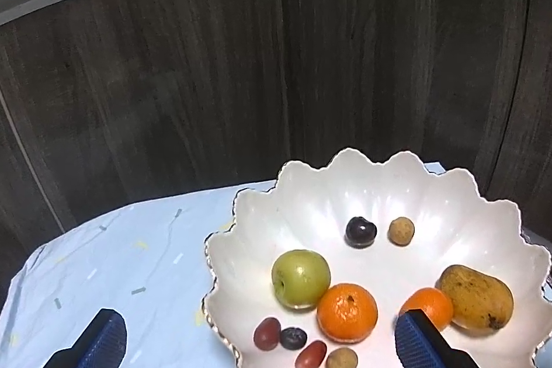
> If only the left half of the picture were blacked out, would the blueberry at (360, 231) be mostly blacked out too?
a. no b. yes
a
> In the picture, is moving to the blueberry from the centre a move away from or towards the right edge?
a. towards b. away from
a
